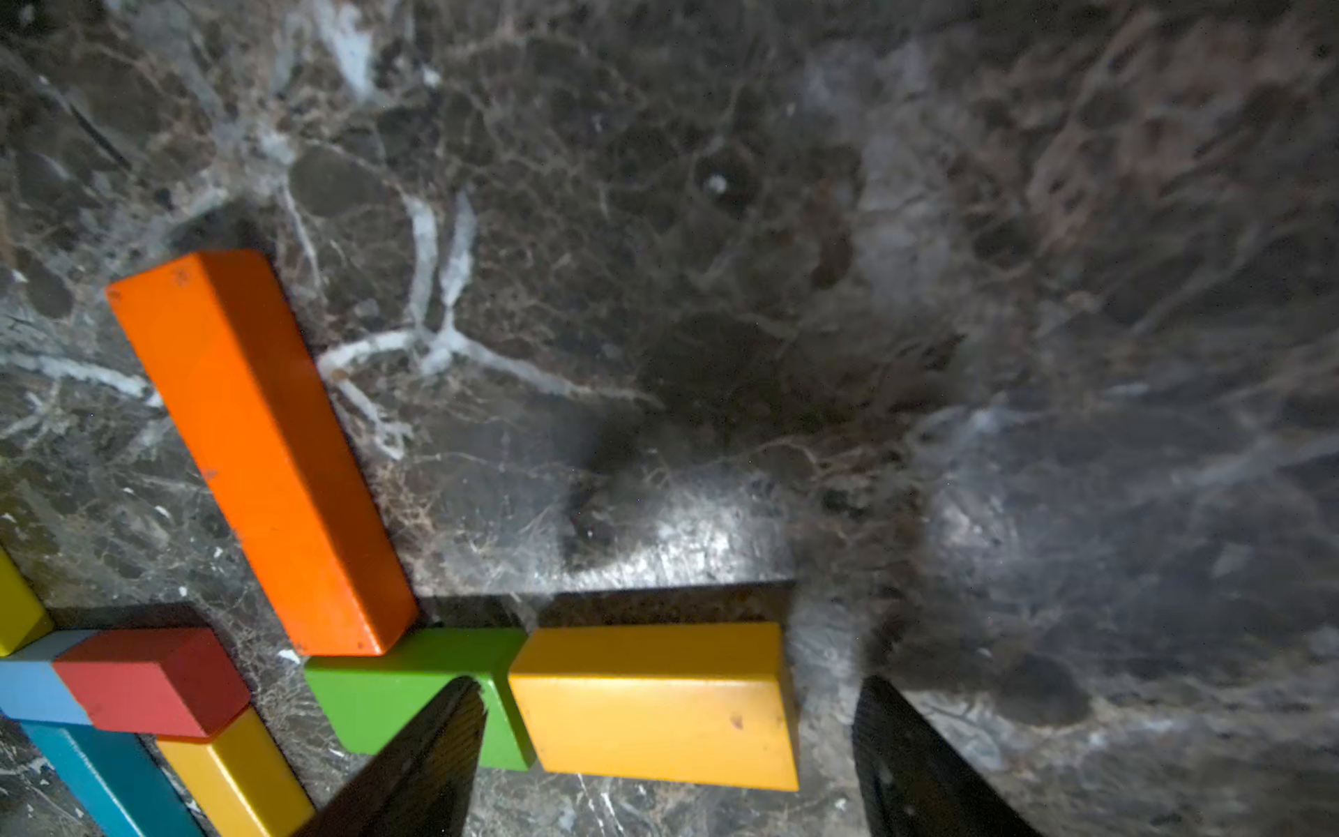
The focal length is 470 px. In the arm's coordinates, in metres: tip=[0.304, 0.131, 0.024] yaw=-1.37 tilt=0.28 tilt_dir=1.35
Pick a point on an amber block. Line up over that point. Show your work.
Amber block: at (653, 702)
Spot straight below the gripper: (666, 694)
Gap right in the image: about -0.003 m
Gap up in the image: about -0.003 m
Image right, in the arm's axes = (cos(yaw), sin(yaw)) = (cos(-1.37), sin(-1.37)) = (0.199, -0.980)
Image up, in the arm's axes = (-sin(yaw), cos(yaw)) = (0.980, 0.199)
Move = gap right * image right + gap up * image up = -0.003 * (0.199, -0.980) + (-0.003) * (0.980, 0.199) = (-0.004, 0.002) m
Target = tip + move = (0.304, 0.131) + (-0.004, 0.002) = (0.300, 0.133) m
Length of the move = sqrt((-0.004)^2 + 0.002^2) = 0.004 m
Lined up before moving (within 0.02 m)? 0.004 < 0.02, so yes
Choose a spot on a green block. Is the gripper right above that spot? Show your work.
Green block: at (378, 688)
Spot straight below the gripper: (666, 694)
Gap right in the image: about -0.073 m
Gap up in the image: about -0.019 m
Image right, in the arm's axes = (cos(yaw), sin(yaw)) = (cos(-1.37), sin(-1.37)) = (0.199, -0.980)
Image up, in the arm's axes = (-sin(yaw), cos(yaw)) = (0.980, 0.199)
Move = gap right * image right + gap up * image up = -0.073 * (0.199, -0.980) + (-0.019) * (0.980, 0.199) = (-0.033, 0.068) m
Target = tip + move = (0.304, 0.131) + (-0.033, 0.068) = (0.271, 0.199) m
Length of the move = sqrt((-0.033)^2 + 0.068^2) = 0.076 m
Lined up (within 0.02 m)? 0.076 >= 0.02, so no
